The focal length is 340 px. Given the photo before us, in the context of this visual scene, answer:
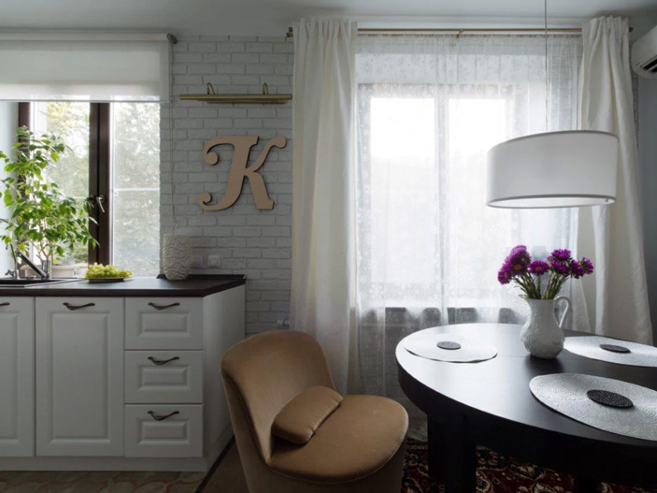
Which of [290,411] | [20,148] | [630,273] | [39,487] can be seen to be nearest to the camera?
[290,411]

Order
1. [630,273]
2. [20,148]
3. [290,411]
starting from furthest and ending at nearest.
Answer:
[20,148]
[630,273]
[290,411]

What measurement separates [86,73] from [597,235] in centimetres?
356

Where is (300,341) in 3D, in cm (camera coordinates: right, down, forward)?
(-13, 46, 166)

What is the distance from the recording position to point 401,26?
2296mm

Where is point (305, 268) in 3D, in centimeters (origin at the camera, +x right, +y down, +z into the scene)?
(-15, 14, 219)

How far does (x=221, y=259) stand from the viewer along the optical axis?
2.41m

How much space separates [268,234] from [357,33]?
4.77 feet

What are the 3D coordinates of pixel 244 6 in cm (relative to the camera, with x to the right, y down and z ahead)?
(-52, -149, 214)

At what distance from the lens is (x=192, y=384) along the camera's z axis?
1.77 metres

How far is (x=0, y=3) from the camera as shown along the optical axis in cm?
222

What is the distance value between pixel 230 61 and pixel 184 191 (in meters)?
0.96

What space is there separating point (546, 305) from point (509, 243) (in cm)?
109

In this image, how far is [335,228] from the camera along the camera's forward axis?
7.13 feet

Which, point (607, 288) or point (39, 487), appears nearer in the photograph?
point (39, 487)

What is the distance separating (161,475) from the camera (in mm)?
1804

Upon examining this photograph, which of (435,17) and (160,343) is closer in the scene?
(160,343)

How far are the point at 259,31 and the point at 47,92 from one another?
59.8 inches

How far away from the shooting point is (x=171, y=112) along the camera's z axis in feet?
7.95

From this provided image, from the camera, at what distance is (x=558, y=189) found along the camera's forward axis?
42.9 inches

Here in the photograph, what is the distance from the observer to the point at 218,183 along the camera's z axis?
242 centimetres

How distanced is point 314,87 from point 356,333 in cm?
161

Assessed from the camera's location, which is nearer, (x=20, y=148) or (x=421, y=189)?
(x=421, y=189)
